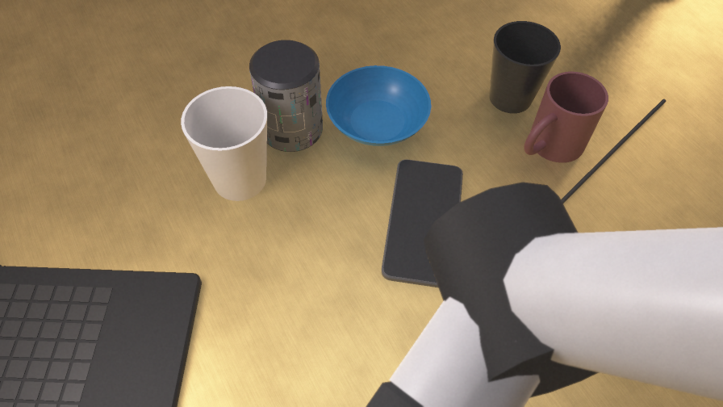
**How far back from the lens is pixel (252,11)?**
~86.1 centimetres.

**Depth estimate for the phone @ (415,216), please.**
~66.3 centimetres.

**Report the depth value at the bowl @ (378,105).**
~75.9 centimetres.

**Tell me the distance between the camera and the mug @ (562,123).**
~66.8 centimetres.

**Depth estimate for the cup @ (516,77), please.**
~70.0 centimetres.

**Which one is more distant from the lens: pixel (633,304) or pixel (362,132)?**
Pixel (362,132).

